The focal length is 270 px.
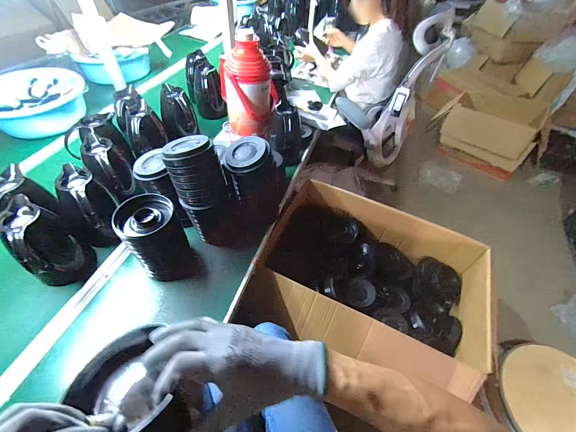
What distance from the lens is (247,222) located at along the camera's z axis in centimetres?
82.6

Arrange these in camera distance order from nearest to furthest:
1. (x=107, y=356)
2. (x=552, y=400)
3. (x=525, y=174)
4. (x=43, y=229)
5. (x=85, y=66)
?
(x=107, y=356)
(x=43, y=229)
(x=552, y=400)
(x=85, y=66)
(x=525, y=174)

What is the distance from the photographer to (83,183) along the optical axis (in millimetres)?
650

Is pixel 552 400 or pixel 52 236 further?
pixel 552 400

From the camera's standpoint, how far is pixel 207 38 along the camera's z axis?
2.11 metres

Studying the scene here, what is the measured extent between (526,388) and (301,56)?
5.642ft

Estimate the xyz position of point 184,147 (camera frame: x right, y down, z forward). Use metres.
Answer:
(-0.244, -0.161, 0.644)

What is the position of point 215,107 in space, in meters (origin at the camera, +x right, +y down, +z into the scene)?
(-0.321, -0.478, 1.200)

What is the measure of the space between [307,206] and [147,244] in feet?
1.94

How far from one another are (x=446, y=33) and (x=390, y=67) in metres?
0.25

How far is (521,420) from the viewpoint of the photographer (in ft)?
2.63

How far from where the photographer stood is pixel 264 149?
687mm

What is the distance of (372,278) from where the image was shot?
1.01 m

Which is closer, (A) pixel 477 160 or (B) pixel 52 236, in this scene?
(B) pixel 52 236

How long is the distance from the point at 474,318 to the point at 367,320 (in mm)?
359

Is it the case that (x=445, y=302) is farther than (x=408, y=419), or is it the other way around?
(x=445, y=302)

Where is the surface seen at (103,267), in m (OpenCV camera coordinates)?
(-0.476, 0.133, 0.705)

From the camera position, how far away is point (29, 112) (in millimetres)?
1066

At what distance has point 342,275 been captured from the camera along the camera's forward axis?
1.03 m

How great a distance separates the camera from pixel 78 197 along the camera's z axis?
629 mm

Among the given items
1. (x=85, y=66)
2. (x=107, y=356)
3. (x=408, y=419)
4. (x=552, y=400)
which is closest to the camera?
(x=408, y=419)

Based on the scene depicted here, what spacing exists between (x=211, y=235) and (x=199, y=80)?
28.66 inches

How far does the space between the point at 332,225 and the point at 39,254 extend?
85.7 cm
